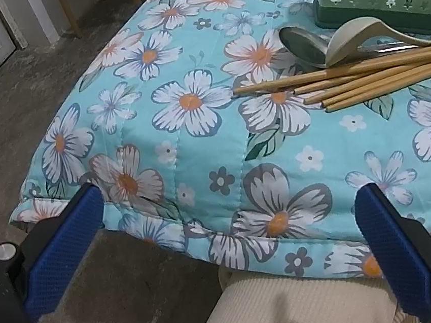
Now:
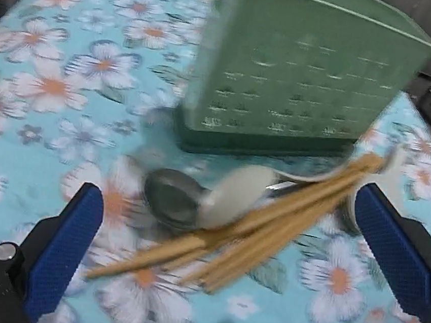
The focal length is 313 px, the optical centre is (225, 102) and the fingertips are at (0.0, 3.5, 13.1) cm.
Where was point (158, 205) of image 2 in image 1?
[293, 52]
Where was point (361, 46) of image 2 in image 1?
out of view
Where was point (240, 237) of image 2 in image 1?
[358, 76]
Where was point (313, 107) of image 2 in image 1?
out of view
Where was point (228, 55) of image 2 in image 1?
out of view
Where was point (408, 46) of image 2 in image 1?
out of view
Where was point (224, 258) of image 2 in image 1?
[343, 89]
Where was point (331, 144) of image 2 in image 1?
out of view
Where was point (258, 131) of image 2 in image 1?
[376, 7]
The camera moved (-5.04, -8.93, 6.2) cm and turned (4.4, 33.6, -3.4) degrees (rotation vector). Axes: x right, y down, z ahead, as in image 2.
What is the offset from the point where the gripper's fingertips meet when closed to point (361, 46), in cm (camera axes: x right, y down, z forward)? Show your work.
Same point in image 1: out of view, so can't triangulate
Depth ≈ 20.6 cm
Right of the camera ≈ 9.7 cm
Down from the camera ≈ -4.0 cm
Offset = (right, down, depth) − fingertips = (9.7, -4.0, 20.6) − (0.0, 3.5, 13.1) = (9.7, -7.5, 7.5) cm
Would the fingertips close on that exact spot? no
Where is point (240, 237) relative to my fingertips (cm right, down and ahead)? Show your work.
Same point in image 1: (358, 76)
Lens distortion: too large to triangulate
Depth ≈ 19.5 cm
Right of the camera ≈ 1.0 cm
Down from the camera ≈ 9.0 cm
Offset = (right, down, depth) − fingertips = (1.0, 9.0, 19.5) − (0.0, 3.5, 13.1) = (1.0, 5.5, 6.4) cm
Would the fingertips close on that exact spot? no
